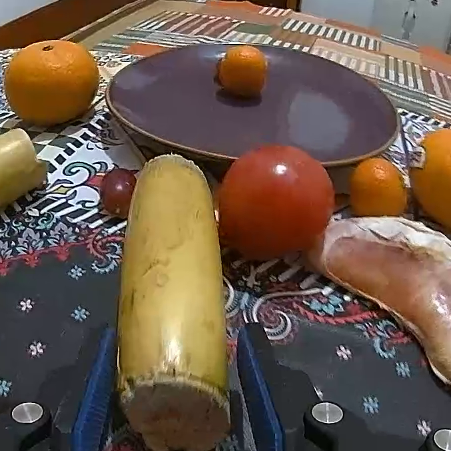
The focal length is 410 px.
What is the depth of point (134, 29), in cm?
100.7
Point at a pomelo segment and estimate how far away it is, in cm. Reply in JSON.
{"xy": [418, 294], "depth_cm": 14.8}
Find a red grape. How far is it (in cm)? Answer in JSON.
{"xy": [118, 187], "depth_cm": 19.7}
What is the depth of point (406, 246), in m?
0.15
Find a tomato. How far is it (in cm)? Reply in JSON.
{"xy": [276, 200], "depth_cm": 15.2}
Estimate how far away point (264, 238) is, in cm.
15.8
